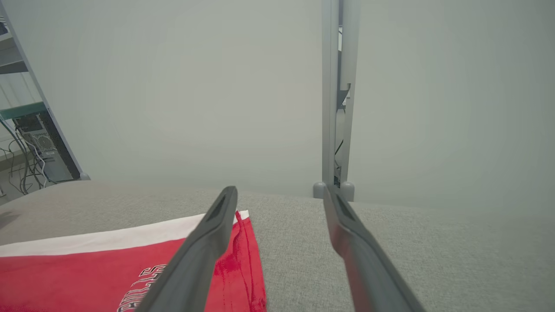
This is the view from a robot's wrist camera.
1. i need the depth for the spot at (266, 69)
roughly 53 cm
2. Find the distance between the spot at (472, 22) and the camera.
roughly 39 cm
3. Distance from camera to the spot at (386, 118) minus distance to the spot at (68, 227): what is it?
roughly 21 cm
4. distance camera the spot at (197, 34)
roughly 53 cm
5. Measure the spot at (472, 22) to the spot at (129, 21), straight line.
roughly 80 cm
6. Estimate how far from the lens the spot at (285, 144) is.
roughly 60 cm
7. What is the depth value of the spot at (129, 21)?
roughly 56 cm
